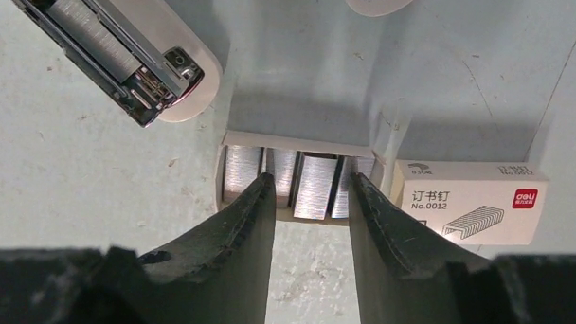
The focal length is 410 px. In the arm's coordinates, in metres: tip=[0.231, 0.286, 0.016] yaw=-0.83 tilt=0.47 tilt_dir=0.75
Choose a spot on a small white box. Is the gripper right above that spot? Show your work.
Small white box: at (477, 200)
Going straight down, the gripper lands at: (310, 183)
Offset right in the picture ≈ 0.061 m
Offset up in the picture ≈ -0.006 m
Picture right, in the arm's axes = (cos(yaw), sin(yaw)) = (cos(-0.83), sin(-0.83)) = (0.675, -0.738)
Picture up, in the arm's axes = (-sin(yaw), cos(yaw)) = (0.738, 0.675)
Move = offset right * picture right + offset up * picture up = 0.061 * (0.675, -0.738) + (-0.006) * (0.738, 0.675) = (0.037, -0.049) m
Target = tip + move = (0.231, 0.286) + (0.037, -0.049) = (0.268, 0.237) m
Distance to move = sqrt(0.037^2 + (-0.049)^2) = 0.061 m
Lined up (within 0.02 m)? 0.061 >= 0.02, so no
